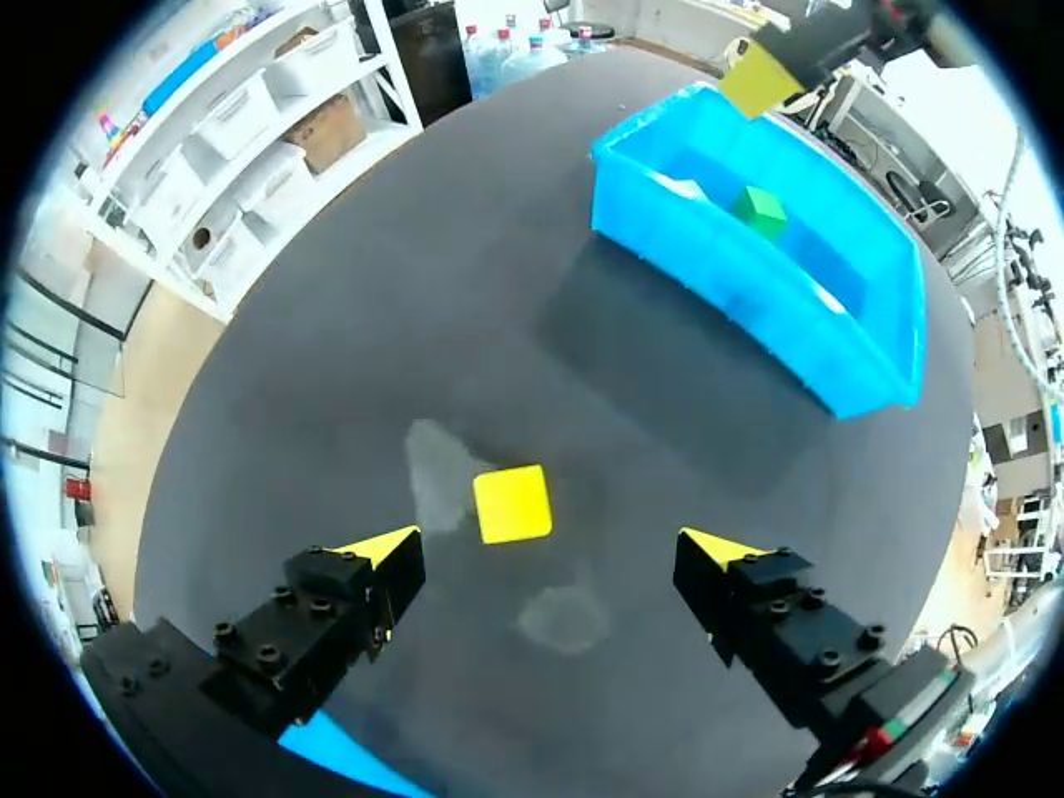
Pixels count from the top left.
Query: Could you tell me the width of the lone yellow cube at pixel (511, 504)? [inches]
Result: about 1.3 inches
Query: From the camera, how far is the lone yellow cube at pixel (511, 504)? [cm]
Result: about 15.0 centimeters
